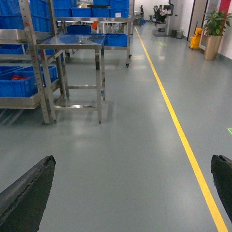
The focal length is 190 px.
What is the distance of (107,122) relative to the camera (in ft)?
6.675

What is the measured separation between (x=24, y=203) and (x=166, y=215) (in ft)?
4.077

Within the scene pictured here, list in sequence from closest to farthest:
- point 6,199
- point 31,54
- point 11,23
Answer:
point 6,199, point 31,54, point 11,23

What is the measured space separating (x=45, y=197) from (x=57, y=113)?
7.251ft

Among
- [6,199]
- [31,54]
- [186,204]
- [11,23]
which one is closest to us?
[6,199]

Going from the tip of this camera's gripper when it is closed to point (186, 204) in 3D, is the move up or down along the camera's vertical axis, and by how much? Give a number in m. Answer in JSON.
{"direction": "down", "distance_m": 0.529}

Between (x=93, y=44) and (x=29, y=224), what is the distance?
1.701 meters

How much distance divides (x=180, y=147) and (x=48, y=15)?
1.926 metres

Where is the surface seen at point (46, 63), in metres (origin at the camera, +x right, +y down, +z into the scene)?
(-0.612, -0.463, 1.714)

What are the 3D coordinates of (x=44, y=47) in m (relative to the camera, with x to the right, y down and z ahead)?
(-0.603, -0.571, 1.633)

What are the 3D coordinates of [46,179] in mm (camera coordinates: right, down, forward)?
(-32, 29, 88)

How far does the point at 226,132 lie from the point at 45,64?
1830mm

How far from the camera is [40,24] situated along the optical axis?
1957 millimetres

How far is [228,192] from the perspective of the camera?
87 millimetres

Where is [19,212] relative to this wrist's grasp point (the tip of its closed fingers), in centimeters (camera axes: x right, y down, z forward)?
(-4.3, 0.9, -3.3)

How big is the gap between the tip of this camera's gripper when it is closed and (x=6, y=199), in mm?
58

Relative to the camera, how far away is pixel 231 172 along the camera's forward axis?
8.6 centimetres

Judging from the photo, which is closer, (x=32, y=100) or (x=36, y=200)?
(x=36, y=200)

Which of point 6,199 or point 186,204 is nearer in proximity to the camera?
point 6,199

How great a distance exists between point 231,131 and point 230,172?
2.159 m

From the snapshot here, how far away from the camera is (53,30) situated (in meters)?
2.122

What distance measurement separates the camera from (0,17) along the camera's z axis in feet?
5.929

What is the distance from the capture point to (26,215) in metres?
0.073

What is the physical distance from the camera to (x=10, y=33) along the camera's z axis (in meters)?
1.423

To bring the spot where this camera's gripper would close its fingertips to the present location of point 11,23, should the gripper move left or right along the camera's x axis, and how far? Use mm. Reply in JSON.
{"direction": "left", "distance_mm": 996}

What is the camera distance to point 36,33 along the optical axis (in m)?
1.771

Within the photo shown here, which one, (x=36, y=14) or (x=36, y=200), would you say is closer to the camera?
(x=36, y=200)
